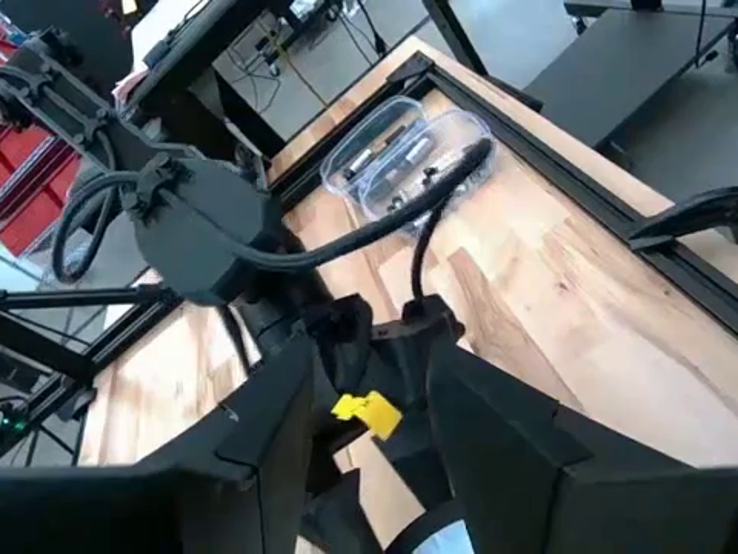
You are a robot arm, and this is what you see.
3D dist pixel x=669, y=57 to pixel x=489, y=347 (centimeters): 127
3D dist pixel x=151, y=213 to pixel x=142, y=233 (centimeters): 1
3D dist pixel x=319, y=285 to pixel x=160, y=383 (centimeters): 50
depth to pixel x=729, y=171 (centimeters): 119
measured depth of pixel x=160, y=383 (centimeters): 68
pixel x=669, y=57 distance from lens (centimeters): 131
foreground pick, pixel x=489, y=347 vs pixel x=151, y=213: pixel x=151, y=213
